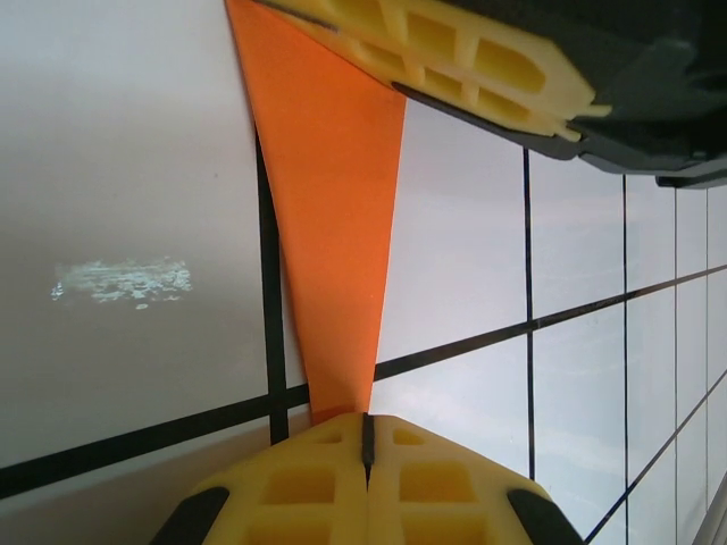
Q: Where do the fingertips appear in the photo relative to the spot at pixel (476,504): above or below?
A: Above.
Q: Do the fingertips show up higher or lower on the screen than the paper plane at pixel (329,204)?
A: Lower.
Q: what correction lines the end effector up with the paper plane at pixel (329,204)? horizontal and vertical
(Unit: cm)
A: 0.8 cm left and 4.5 cm up.
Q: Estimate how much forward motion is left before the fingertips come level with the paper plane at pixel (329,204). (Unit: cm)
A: Approx. 1.6 cm.
